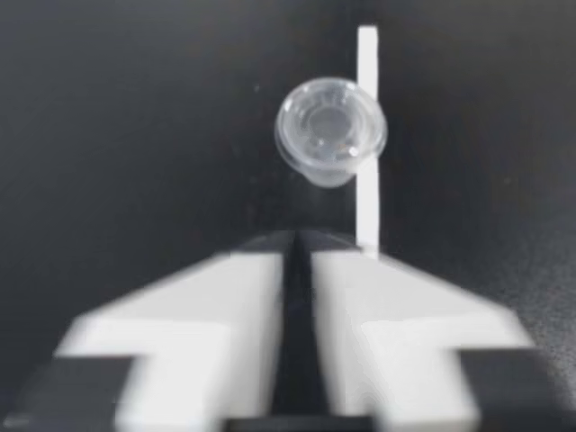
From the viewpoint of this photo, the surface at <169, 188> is 254 mm away.
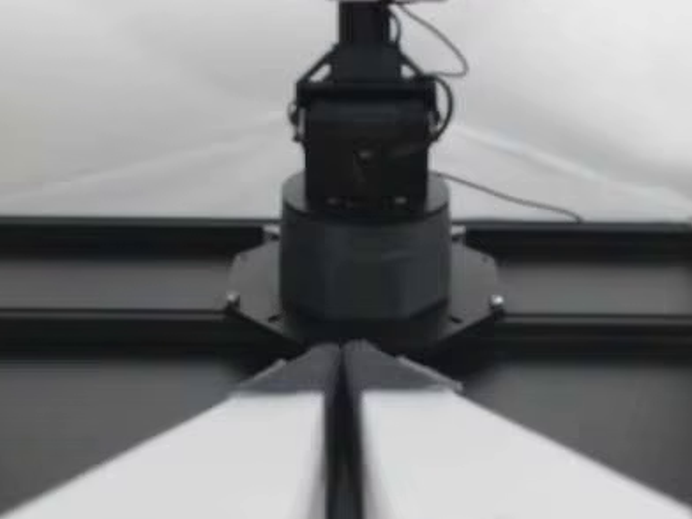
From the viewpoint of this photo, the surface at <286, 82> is 1094 mm away.
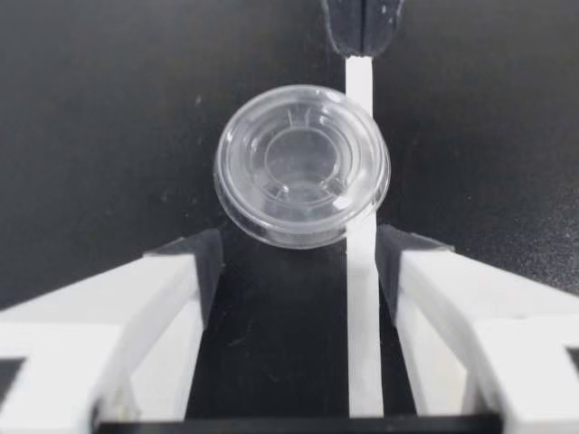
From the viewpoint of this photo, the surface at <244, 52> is 194 mm away.
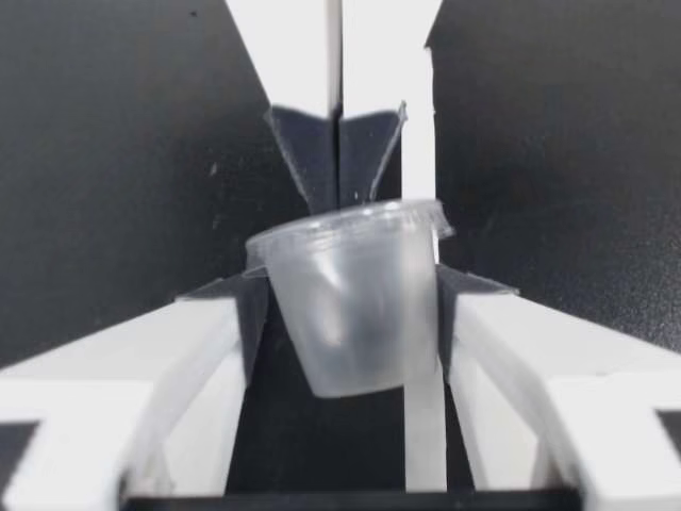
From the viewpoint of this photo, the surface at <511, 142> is 171 mm away.
